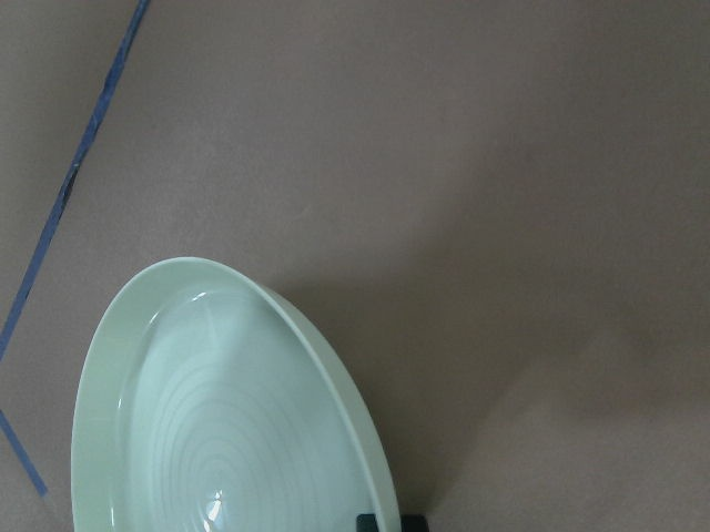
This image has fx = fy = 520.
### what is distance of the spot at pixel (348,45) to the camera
7.8 in

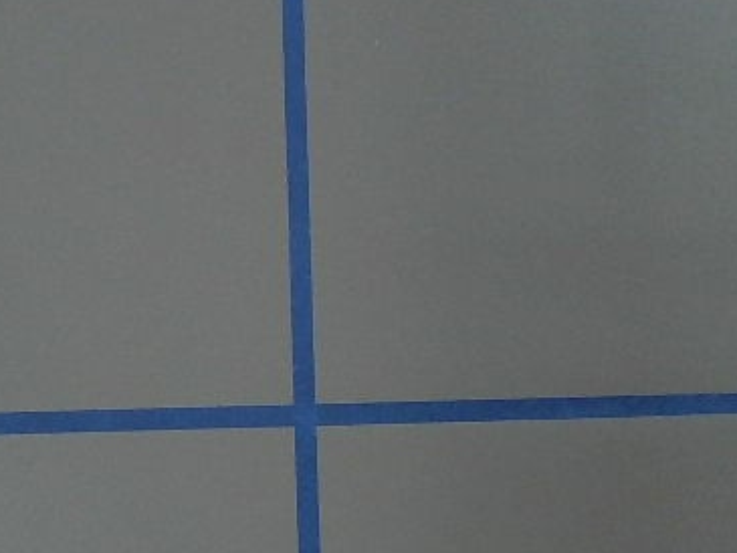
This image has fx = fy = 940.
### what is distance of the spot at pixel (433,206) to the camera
17.3 in

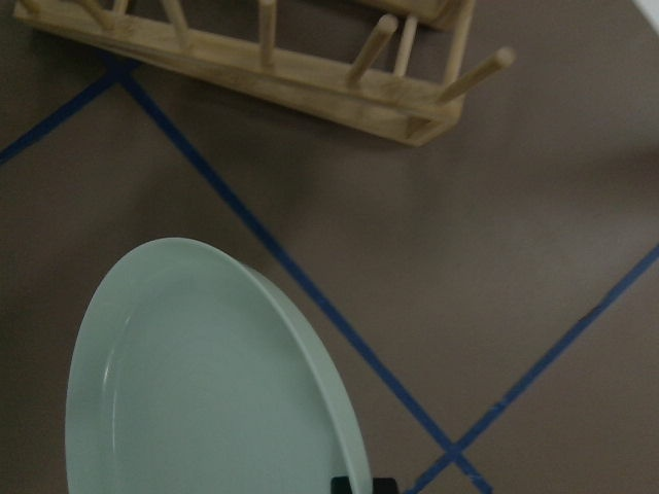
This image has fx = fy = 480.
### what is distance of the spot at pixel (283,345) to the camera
7.5 in

